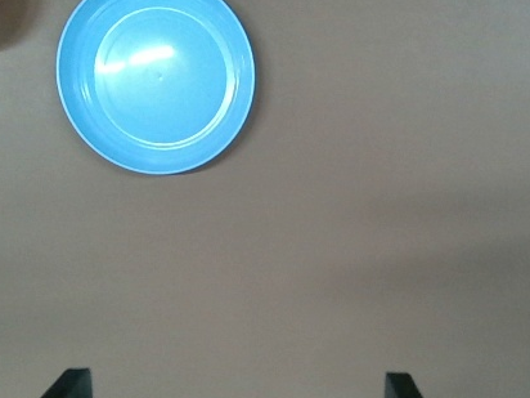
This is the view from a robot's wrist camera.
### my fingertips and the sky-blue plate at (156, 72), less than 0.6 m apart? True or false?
true

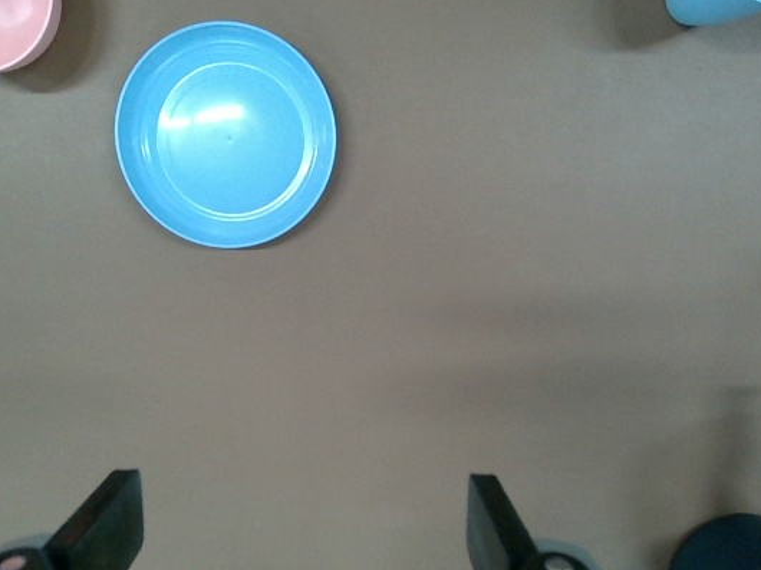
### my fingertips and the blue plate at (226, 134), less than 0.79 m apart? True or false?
true

